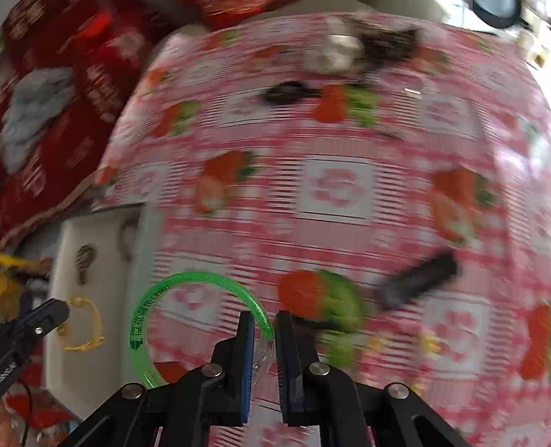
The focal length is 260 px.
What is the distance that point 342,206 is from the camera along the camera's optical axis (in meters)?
0.239

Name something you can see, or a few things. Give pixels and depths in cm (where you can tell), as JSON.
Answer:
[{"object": "counter", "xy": [354, 220], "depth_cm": 23.0}, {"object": "green bangle", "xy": [193, 325]}]

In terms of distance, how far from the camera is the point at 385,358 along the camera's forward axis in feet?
0.583

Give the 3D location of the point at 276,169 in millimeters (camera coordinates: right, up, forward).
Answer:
(1, 57, 274)

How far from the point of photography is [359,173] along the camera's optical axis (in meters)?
0.247

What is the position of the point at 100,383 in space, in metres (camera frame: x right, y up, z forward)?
(-0.228, -0.202, 0.232)

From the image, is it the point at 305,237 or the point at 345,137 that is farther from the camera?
the point at 345,137

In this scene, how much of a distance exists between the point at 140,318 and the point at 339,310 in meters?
0.154

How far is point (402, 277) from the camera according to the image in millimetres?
193

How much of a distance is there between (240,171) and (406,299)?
21.3 cm

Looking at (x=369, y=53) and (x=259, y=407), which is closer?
(x=259, y=407)

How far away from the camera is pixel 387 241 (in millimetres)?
215

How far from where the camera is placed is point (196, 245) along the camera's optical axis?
26.8cm

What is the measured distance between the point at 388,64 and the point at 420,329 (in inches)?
12.73

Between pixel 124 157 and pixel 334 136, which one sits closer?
pixel 334 136

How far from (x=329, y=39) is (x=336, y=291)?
319 mm

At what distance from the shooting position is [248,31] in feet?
1.427

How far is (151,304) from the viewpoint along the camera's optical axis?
124mm
